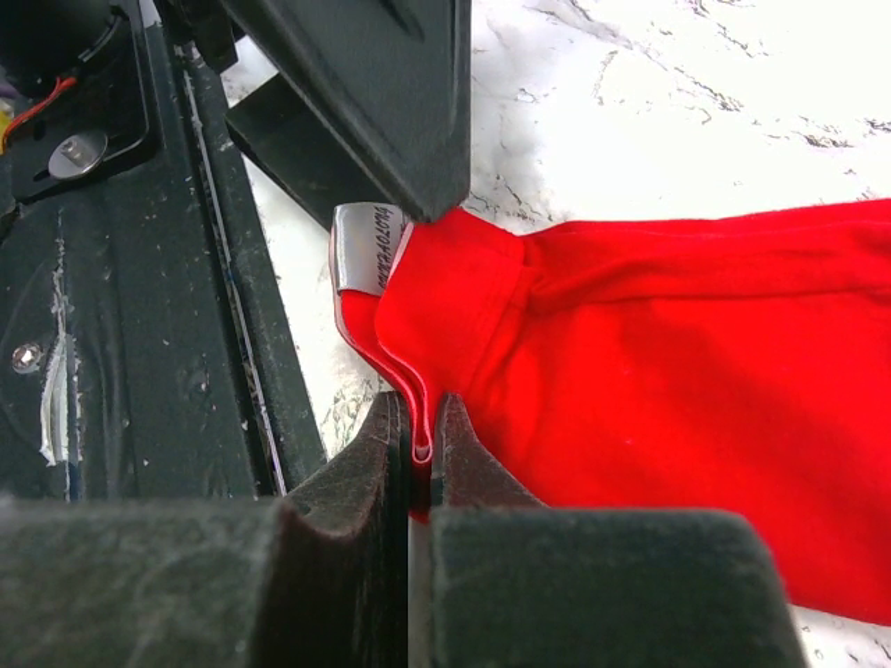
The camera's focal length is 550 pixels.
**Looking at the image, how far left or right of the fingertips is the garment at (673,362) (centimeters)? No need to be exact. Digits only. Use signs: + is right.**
+6

